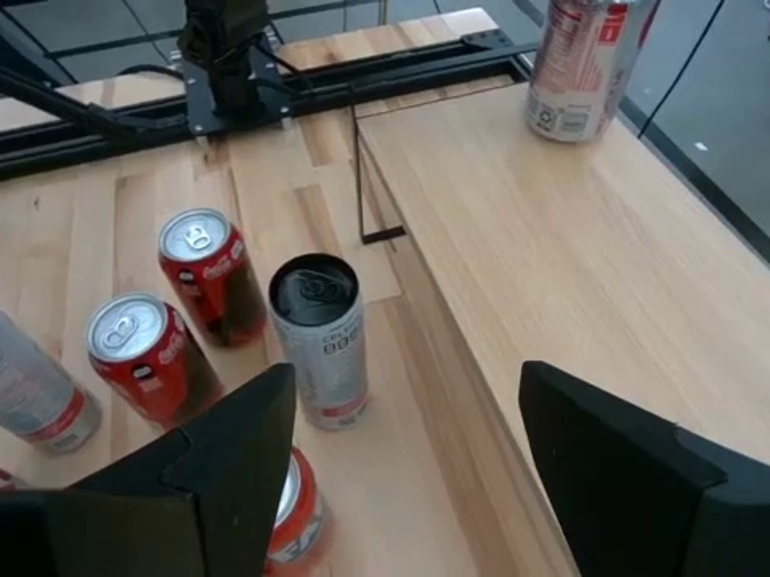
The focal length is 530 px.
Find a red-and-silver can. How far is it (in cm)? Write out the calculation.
Position in the image: (595, 34)
Edge pixels: (538, 51), (630, 76)
Span in the image = √((630 - 538)² + (76 - 51)²) = 95 px
Physical span ≈ 6.4 cm
Depth = focal length × physical span / span in the image = 530 × 6.4 / 95 = 35.7 cm
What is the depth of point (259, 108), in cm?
64.8
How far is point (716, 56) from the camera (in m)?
2.20
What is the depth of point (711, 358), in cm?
28.7
